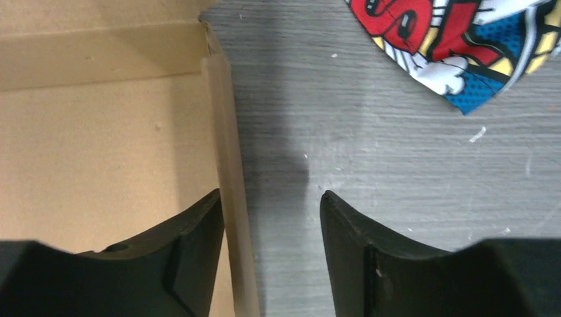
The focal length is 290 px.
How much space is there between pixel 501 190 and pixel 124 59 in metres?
0.228

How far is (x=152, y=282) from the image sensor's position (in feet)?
0.208

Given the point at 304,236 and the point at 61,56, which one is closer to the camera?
the point at 61,56

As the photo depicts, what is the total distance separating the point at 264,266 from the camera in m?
0.182

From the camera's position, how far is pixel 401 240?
0.083 metres

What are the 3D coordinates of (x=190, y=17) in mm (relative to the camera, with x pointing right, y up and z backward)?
(-28, 46, -91)

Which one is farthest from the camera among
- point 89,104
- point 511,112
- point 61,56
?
point 511,112

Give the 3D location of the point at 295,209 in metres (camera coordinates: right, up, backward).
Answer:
(0.011, -0.029, -0.175)

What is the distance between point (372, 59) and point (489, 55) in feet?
0.190

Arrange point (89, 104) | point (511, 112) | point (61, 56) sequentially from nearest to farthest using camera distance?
point (61, 56) < point (89, 104) < point (511, 112)

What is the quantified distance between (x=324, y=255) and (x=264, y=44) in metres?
0.133

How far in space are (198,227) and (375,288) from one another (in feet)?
0.195

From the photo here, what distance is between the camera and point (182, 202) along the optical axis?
16.8cm

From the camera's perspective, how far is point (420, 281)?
0.049m

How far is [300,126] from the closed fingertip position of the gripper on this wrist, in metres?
0.044

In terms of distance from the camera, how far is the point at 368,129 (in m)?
0.167

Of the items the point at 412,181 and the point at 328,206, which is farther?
the point at 412,181

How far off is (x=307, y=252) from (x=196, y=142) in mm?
97

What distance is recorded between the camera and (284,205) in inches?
6.83

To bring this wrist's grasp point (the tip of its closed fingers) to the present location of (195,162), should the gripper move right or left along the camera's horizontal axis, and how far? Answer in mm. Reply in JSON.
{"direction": "left", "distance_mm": 43}

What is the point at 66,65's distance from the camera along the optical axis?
11.7 centimetres

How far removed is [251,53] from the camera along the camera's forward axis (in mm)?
152

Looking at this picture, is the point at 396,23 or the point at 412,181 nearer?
the point at 396,23

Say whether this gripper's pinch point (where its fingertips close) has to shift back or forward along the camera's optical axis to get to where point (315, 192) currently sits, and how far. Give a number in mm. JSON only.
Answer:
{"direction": "forward", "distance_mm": 24}

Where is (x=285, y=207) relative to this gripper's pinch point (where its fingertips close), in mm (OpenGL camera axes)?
(8, -10, -25)

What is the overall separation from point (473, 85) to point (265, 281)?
0.540 ft

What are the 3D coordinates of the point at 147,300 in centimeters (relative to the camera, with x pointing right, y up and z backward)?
(-2.8, -3.0, -6.2)
